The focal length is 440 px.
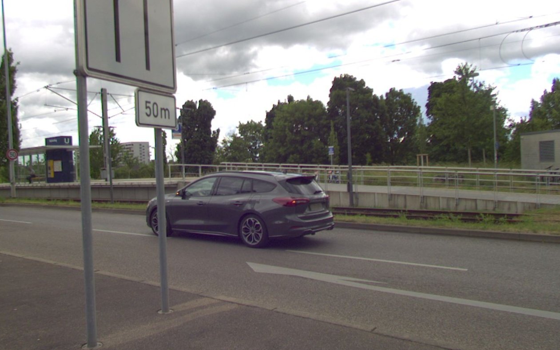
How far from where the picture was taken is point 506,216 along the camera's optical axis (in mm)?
14328

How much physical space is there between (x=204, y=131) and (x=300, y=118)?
18.1 metres

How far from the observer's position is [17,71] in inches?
989

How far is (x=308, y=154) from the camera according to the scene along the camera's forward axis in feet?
141

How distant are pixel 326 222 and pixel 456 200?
10.2m

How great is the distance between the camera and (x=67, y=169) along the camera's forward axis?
1304 inches

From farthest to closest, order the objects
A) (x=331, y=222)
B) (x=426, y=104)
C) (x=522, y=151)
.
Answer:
(x=426, y=104)
(x=522, y=151)
(x=331, y=222)

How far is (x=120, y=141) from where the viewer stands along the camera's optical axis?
52.3 metres

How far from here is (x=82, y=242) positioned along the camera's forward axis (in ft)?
30.7

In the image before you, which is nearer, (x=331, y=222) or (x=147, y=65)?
(x=147, y=65)

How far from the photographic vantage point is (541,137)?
30598 mm

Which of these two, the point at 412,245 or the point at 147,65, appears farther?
the point at 412,245

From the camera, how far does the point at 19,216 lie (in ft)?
51.7

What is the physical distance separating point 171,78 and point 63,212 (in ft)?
48.5

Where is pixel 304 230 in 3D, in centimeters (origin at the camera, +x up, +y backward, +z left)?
(-93, -779, -42)

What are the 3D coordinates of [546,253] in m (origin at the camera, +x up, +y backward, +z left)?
(-1.24, -7.68, -4.30)

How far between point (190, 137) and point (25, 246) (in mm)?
48495

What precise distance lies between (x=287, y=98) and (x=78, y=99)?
48650 mm

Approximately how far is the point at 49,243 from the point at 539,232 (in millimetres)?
10096

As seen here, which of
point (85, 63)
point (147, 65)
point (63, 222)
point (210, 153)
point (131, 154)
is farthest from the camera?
point (210, 153)

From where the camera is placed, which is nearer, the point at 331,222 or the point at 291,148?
the point at 331,222

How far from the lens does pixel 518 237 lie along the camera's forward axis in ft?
30.4

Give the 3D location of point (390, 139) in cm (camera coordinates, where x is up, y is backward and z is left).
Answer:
(348, -4587, -1101)
